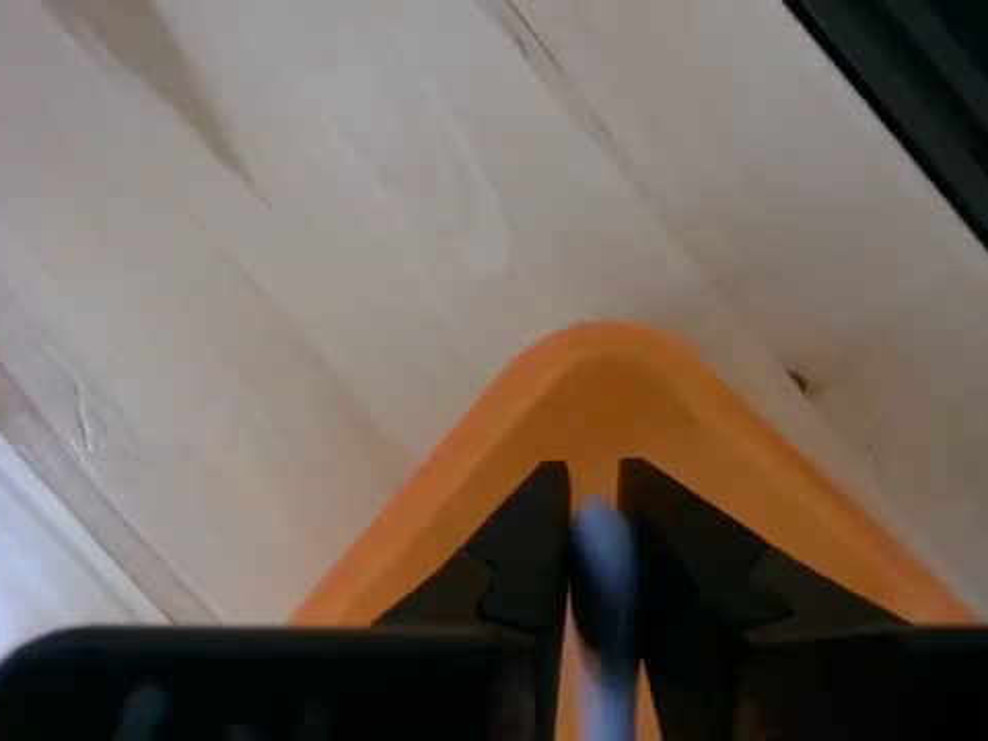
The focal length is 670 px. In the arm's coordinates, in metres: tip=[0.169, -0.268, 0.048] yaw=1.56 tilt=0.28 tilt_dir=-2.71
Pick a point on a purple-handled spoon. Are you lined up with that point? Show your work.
Purple-handled spoon: at (597, 587)
Spot straight below the gripper: (608, 436)
Error right in the picture ~ 0.000 m
Error up in the picture ~ -0.004 m
Picture right, in the arm's axes = (cos(yaw), sin(yaw)) = (cos(1.56), sin(1.56)) = (0.011, 1.000)
Picture up, in the arm's axes = (-sin(yaw), cos(yaw)) = (-1.000, 0.011)
Move = error right * picture right + error up * picture up = 0.000 * (0.011, 1.000) + (-0.004) * (-1.000, 0.011) = (0.004, 0.000) m
Target = tip + move = (0.169, -0.268) + (0.004, 0.000) = (0.173, -0.268) m
Length of the move = sqrt(0.004**2 + 0.000**2) = 0.004 m
Lined up (within 0.02 m)? 0.004 < 0.02, so yes
